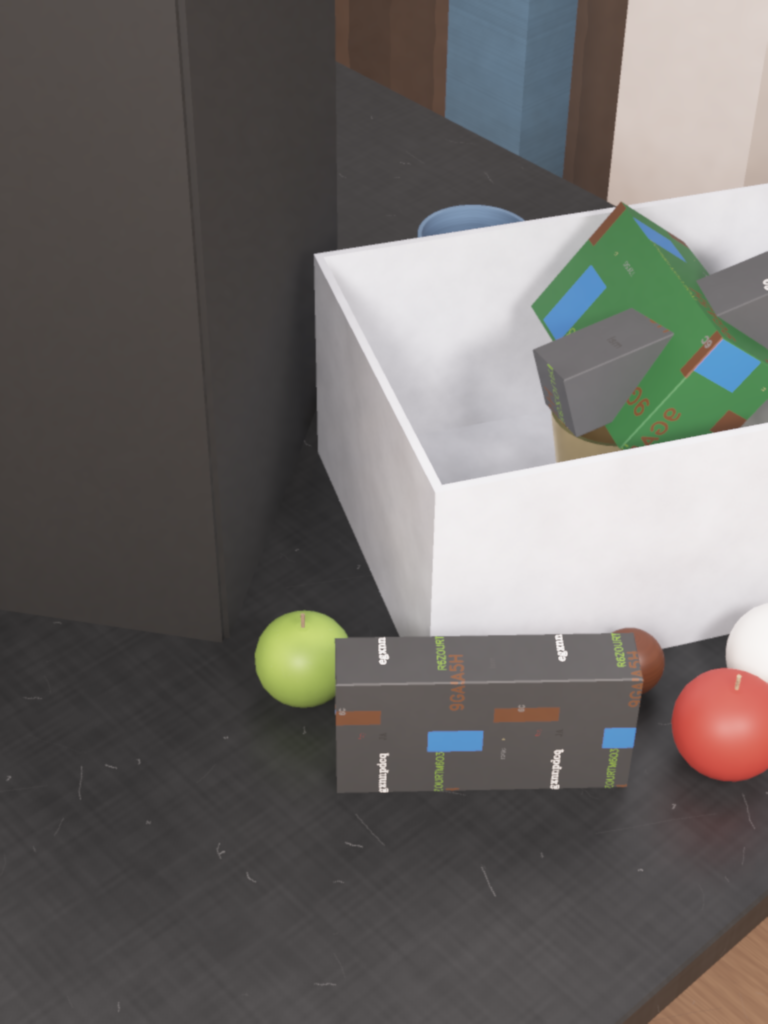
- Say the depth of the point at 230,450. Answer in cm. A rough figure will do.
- about 105 cm
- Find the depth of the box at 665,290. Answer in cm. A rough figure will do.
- about 109 cm
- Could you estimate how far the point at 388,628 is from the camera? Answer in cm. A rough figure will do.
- about 112 cm
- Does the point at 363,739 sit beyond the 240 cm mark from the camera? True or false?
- false
